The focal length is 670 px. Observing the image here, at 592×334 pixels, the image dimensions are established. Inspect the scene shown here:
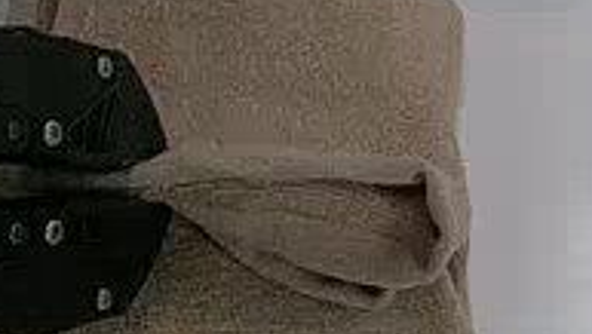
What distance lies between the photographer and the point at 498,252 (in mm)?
280

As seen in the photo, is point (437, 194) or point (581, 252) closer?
point (437, 194)

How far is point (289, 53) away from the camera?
0.265m

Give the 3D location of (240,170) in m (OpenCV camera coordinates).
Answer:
(-0.017, 0.001, 0.223)

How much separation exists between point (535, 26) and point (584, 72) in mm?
38

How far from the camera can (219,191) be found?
0.222 m

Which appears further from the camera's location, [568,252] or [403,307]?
[568,252]

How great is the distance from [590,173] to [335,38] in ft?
0.495

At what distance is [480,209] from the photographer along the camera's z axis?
28.8cm

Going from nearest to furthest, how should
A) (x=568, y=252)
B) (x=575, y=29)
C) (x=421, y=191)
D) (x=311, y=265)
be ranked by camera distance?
(x=311, y=265)
(x=421, y=191)
(x=568, y=252)
(x=575, y=29)

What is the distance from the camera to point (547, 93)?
13.40 inches

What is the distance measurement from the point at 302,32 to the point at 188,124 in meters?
0.064

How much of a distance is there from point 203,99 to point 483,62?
0.529ft

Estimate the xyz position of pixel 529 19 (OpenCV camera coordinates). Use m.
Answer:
(0.133, -0.084, 0.367)

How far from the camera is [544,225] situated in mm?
295

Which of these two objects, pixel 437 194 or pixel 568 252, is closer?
pixel 437 194

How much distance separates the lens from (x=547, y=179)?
1.015 feet

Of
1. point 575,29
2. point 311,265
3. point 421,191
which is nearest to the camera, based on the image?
point 311,265

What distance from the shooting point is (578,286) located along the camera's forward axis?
11.15 inches

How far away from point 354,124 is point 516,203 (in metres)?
0.092

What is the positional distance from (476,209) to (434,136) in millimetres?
43

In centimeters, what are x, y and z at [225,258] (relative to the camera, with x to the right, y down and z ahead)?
(-2.2, 3.0, 22.1)

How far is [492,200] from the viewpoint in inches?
11.54
